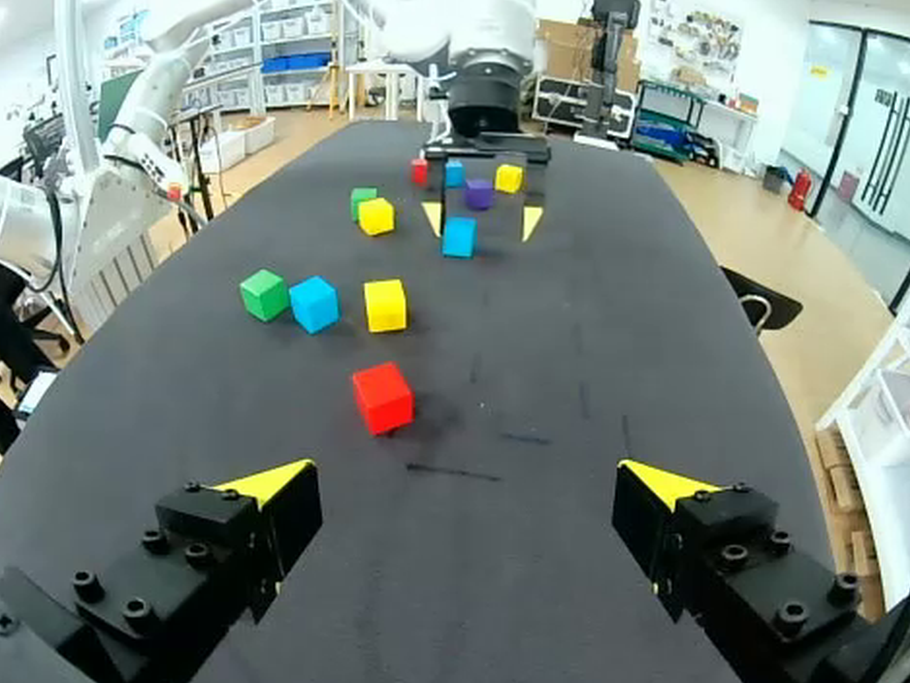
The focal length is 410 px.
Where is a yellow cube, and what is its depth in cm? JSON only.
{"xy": [385, 297], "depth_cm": 31.7}
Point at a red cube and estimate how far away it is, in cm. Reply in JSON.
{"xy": [385, 396], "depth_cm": 24.4}
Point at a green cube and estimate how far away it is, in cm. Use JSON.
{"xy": [264, 293], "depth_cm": 30.9}
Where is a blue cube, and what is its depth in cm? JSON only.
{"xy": [317, 307], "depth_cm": 30.9}
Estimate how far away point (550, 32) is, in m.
3.29
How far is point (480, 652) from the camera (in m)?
0.16
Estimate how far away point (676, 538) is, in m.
0.07
